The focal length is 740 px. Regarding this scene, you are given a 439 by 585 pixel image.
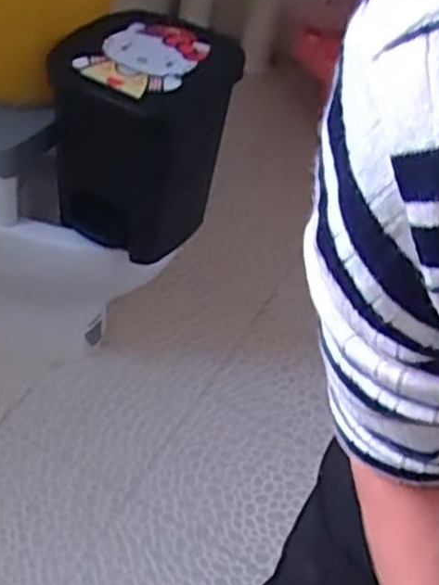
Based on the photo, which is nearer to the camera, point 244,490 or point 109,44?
point 109,44

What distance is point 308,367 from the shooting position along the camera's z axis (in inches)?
66.49

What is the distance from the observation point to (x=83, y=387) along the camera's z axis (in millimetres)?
1572

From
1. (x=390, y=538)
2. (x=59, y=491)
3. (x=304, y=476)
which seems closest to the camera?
(x=390, y=538)

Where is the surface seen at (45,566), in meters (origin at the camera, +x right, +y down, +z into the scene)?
(-0.308, 0.489, 1.247)

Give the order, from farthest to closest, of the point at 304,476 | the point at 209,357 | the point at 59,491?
1. the point at 209,357
2. the point at 304,476
3. the point at 59,491

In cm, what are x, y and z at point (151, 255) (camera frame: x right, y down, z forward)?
(-11.7, -6.2, 126.0)

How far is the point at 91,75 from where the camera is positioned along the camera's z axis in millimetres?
1126

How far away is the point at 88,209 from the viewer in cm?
119.9

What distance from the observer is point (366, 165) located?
0.243 meters

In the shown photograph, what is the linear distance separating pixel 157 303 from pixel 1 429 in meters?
0.520

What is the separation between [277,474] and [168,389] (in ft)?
0.980

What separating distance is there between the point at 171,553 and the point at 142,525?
0.077 meters

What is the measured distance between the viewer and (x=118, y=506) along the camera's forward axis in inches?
53.94

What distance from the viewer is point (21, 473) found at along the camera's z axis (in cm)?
139.0

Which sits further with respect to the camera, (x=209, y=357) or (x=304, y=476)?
(x=209, y=357)

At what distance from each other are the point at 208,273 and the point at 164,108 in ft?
2.791

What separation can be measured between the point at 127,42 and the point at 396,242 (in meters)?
1.003

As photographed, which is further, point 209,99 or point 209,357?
point 209,357

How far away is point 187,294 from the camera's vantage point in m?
1.864

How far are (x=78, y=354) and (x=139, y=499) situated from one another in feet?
1.254

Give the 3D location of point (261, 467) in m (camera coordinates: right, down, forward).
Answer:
(0.085, 0.361, 1.501)

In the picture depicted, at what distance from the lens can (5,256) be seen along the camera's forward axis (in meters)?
1.312
